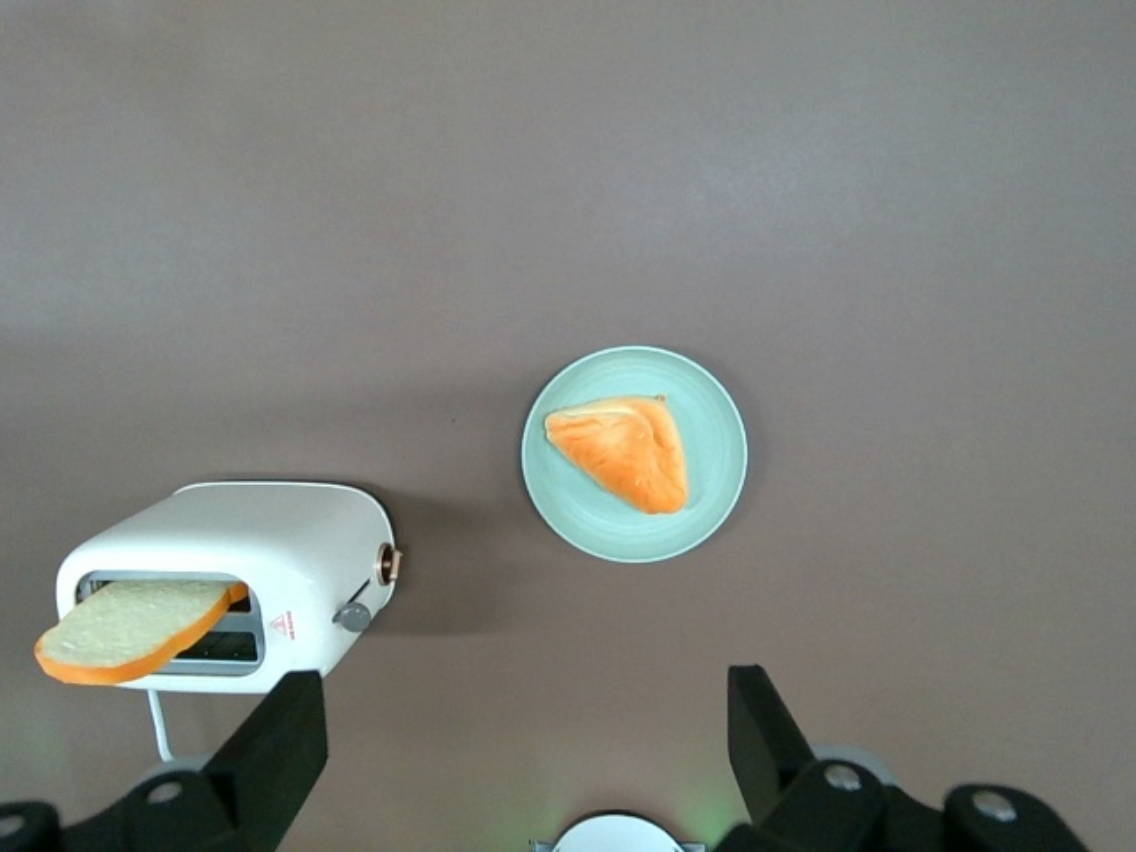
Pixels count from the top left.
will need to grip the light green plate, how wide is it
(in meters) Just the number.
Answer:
0.200
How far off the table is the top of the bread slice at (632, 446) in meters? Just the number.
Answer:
0.046
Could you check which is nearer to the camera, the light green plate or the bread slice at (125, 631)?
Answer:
bread slice
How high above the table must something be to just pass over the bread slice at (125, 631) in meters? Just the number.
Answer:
0.236
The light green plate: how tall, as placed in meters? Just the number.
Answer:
0.016
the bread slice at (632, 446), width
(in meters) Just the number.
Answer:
0.098
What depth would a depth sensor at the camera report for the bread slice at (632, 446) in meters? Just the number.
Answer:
0.583
